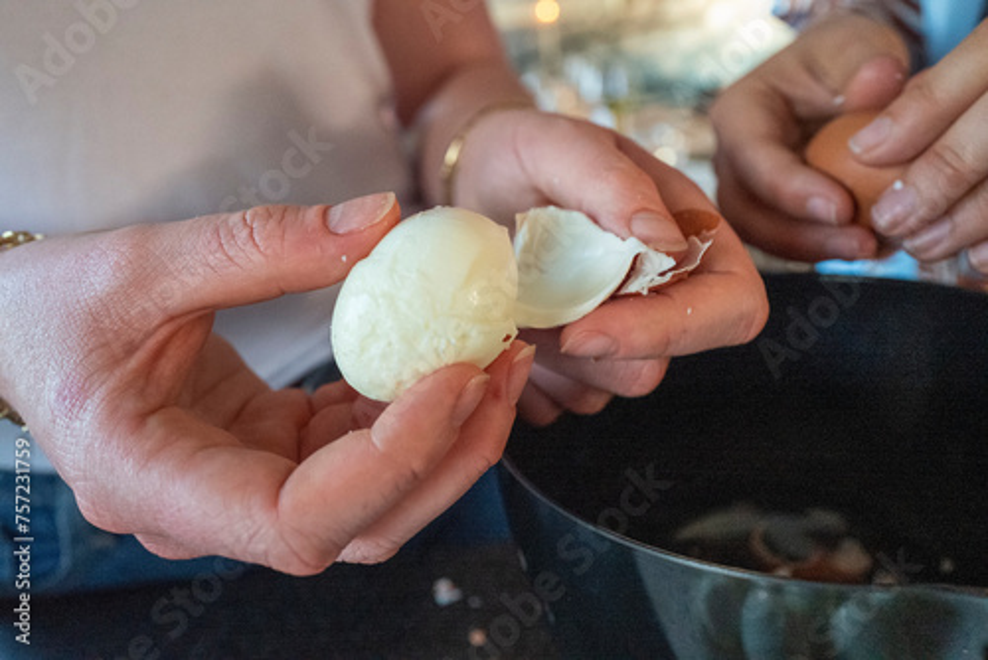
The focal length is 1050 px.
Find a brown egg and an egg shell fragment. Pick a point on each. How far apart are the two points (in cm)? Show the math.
Brown egg: at (848, 165), depth ≈ 30.9 cm
Egg shell fragment: at (593, 263), depth ≈ 26.4 cm
Gap across the image ≈ 8.6 cm
Depth gap = 30.9 - 26.4 = 4.5 cm
Straight-line distance = √(gap across the image² + depth gap²) = √(8.6² + 4.5²) = 9.7 cm
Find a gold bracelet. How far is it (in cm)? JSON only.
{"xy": [461, 139], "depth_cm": 33.6}
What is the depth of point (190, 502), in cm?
21.3
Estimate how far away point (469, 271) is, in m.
0.231
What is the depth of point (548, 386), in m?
0.281
